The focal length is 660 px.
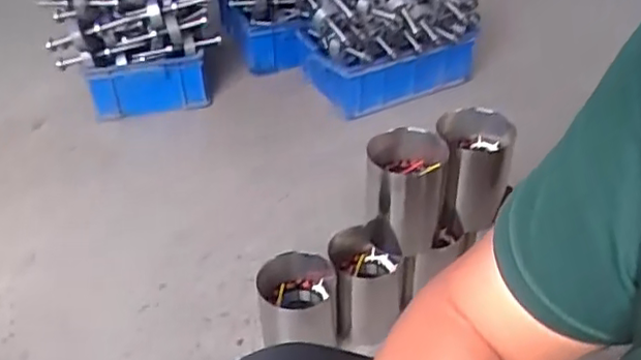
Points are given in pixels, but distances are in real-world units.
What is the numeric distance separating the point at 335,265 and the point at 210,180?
0.504m

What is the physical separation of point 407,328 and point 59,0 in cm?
141.9

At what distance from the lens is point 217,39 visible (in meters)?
1.589

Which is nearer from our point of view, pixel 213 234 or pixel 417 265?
pixel 417 265

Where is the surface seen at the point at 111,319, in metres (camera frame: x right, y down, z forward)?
(-0.357, 0.237, 1.128)

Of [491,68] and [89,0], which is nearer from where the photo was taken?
[89,0]

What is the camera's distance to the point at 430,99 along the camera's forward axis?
5.474ft

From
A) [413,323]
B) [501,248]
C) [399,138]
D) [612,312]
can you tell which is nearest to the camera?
[612,312]

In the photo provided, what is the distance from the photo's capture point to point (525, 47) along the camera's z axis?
165.0 cm

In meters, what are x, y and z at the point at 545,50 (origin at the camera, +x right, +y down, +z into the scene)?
(0.563, -0.325, 1.657)

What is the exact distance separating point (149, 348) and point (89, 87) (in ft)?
2.540

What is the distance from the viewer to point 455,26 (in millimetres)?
1572

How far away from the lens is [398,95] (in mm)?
1618

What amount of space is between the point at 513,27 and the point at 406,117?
0.340m

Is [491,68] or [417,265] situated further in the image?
[491,68]

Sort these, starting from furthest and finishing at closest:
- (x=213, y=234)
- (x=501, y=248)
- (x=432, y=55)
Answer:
(x=432, y=55) → (x=213, y=234) → (x=501, y=248)

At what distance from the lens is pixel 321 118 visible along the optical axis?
5.110ft

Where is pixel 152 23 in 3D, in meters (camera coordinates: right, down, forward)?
(-0.383, -0.357, 1.511)

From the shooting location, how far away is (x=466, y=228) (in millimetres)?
1053

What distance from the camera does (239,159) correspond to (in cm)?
151.2

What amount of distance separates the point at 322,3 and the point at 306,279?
2.140 ft

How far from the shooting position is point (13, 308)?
3.706ft

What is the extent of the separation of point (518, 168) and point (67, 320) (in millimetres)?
795
